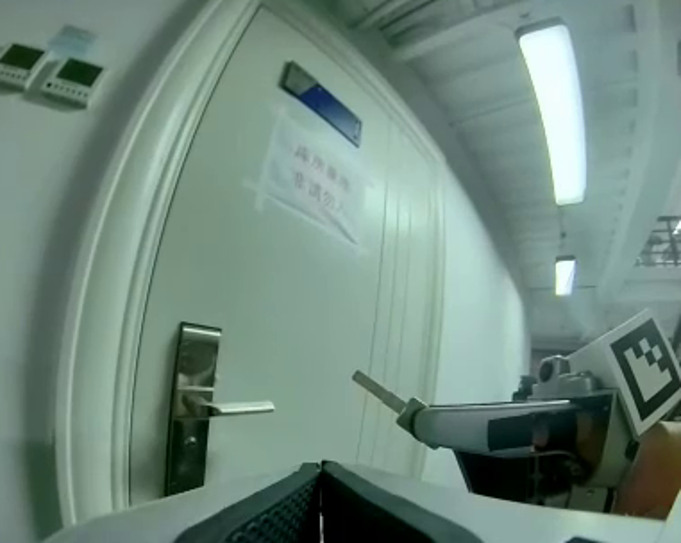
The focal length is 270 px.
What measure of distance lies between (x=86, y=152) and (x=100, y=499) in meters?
0.520

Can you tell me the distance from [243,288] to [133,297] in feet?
0.634

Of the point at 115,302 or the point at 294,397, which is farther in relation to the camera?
the point at 294,397

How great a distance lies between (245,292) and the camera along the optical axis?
1.566 feet

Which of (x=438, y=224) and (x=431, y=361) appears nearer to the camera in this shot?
(x=431, y=361)

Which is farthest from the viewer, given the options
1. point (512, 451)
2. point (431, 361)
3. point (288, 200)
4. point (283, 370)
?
point (431, 361)

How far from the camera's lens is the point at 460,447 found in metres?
0.143

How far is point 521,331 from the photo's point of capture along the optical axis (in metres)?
3.114

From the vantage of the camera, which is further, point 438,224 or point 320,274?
point 438,224

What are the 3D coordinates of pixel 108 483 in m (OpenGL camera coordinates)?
(-0.333, -0.290, -0.224)

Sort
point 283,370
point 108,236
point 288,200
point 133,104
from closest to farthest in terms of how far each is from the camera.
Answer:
point 108,236, point 133,104, point 283,370, point 288,200

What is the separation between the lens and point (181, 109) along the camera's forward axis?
41.3 centimetres

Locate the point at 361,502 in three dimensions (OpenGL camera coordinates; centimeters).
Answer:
(0.9, -7.0, -6.4)

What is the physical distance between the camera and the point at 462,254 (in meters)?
1.434

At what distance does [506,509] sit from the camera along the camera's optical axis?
1.92 inches

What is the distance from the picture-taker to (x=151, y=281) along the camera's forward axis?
357 mm

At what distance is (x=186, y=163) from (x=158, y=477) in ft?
1.761

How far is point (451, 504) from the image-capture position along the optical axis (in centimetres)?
5.5

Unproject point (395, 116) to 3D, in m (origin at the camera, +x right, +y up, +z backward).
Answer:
(0.225, 0.619, -1.051)

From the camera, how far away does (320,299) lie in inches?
24.28

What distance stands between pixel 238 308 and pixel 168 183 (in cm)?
24.7

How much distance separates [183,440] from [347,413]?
16.51 inches

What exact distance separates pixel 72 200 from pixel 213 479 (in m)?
0.509
